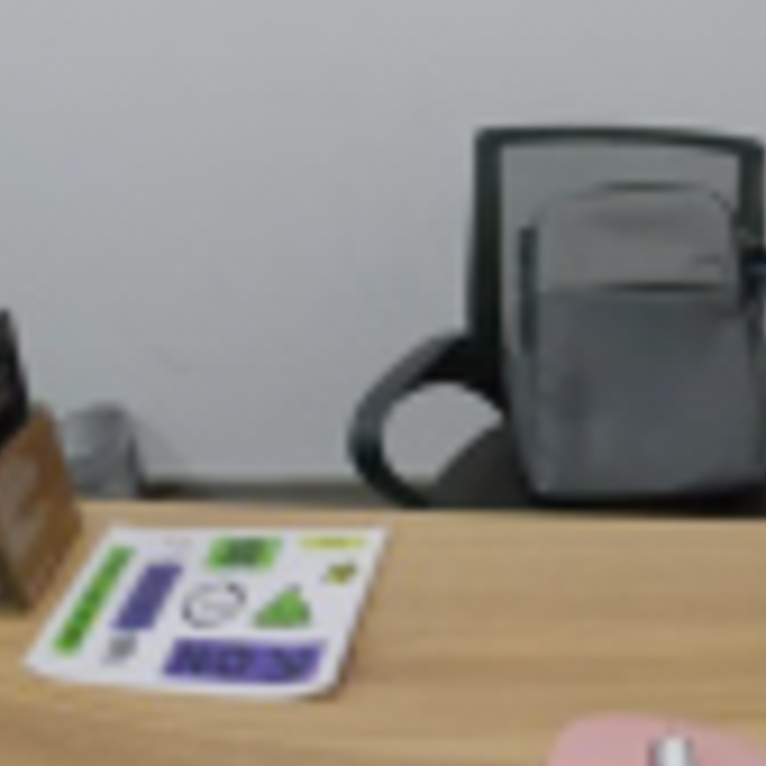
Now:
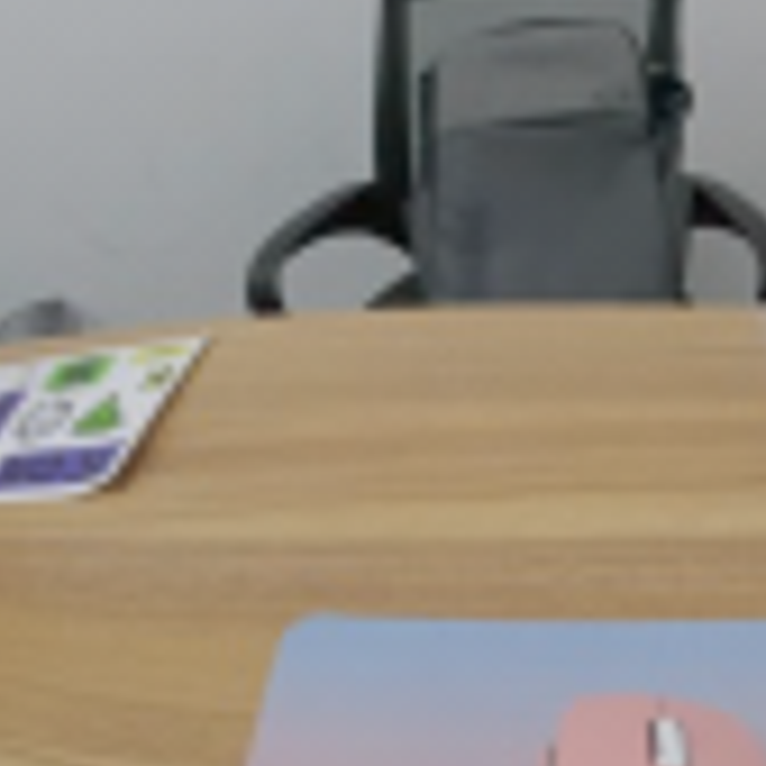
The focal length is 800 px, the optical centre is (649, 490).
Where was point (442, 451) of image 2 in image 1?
[656, 675]
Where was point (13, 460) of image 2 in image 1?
[188, 645]
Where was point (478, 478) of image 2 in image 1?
[696, 703]
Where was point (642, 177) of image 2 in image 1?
[735, 348]
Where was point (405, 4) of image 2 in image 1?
[498, 151]
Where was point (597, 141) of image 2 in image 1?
[692, 310]
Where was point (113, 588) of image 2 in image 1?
out of view
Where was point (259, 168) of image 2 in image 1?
[333, 298]
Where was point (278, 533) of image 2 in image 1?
[517, 755]
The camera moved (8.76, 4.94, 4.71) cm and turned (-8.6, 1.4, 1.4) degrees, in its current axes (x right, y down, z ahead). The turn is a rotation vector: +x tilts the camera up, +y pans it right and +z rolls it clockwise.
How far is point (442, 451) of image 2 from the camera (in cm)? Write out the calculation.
Match in image 1: (656, 675)
Lens distortion: small
With the camera's turn undone = (656, 675) rotated by (8.6, -1.4, -1.4) degrees = (639, 552)
Disparity in x = 639 - 442 = 197 px
Pixels from centre = 639 - 649 = -10 px
Depth = (focal length · move right - pixels from centre · move ahead) / disparity = (800 · 8.76 - (-10) · 4.71) / 197 = (7008 - (-47.1)) / 197 = 7055.1 / 197 = 35.8 cm
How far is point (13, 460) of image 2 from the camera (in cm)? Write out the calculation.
Match in image 1: (188, 645)
Lens distortion: too large to triangulate
Estimated depth ≈ 32.4 cm
